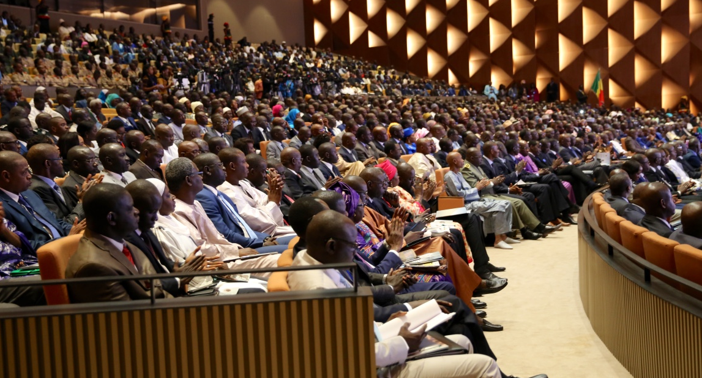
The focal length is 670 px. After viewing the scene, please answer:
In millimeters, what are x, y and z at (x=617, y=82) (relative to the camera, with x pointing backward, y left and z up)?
(-20728, -8259, 3296)

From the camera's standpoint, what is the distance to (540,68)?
21.7 metres

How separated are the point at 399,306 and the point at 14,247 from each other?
1880 mm

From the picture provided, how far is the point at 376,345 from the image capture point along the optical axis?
7.00 feet

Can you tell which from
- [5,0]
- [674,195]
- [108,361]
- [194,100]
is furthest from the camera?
[5,0]

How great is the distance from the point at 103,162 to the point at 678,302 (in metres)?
3.52

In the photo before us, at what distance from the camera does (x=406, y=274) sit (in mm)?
2905

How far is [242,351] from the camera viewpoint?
1823 millimetres

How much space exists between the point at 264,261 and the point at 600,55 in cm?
1965

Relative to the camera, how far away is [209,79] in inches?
490

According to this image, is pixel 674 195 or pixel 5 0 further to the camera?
pixel 5 0

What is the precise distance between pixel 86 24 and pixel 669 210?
16276 millimetres

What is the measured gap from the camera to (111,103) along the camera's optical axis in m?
9.74

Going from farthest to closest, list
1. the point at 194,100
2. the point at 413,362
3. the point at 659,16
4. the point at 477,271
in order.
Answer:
the point at 659,16
the point at 194,100
the point at 477,271
the point at 413,362

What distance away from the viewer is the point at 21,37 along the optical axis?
43.0 ft

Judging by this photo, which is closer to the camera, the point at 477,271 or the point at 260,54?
the point at 477,271

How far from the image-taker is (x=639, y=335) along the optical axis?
3.00 metres

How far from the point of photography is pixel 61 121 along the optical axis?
632 cm

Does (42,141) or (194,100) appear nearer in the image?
(42,141)

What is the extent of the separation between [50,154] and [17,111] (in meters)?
3.20

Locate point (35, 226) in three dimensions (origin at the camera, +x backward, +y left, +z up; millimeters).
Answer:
(-3526, 1644, -198)

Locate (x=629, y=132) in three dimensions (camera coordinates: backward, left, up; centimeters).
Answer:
(-1131, -470, 96)

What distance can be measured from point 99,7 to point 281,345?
61.1 ft
